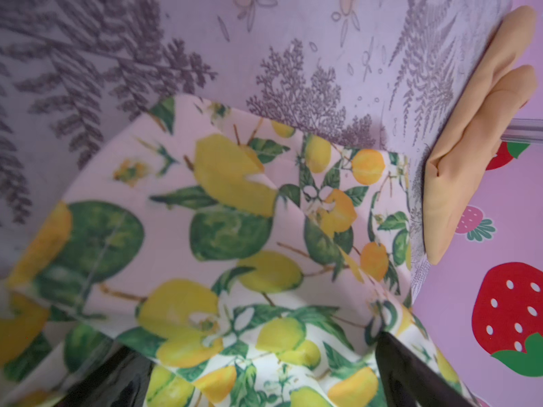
Based on the wrist camera, what up or down move of the end effector aligns it with the lemon-print skirt at (260, 320) (centimetres)? Roughly is fine. Don't use digits.
=> Up: two centimetres
